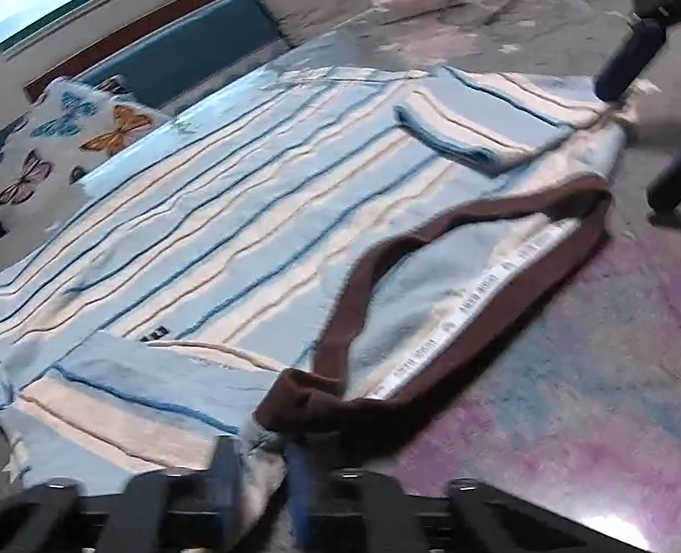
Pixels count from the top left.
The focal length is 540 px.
Estimate how far from the lens the light blue striped T-shirt located at 259,203 is. -> approx. 34.2 centimetres
For this image, determine the depth of the brown collar located at 461,304. -> approx. 19.6 centimetres
Given the round table located at 655,376 and the surface at 431,55, return the one closer to the camera. -> the round table located at 655,376
Give the depth of the surface at 378,177 relative to the camera. -> approx. 31.5 centimetres
So how far away from us is the surface at 44,48 in this picture? -> approx. 207.0 centimetres
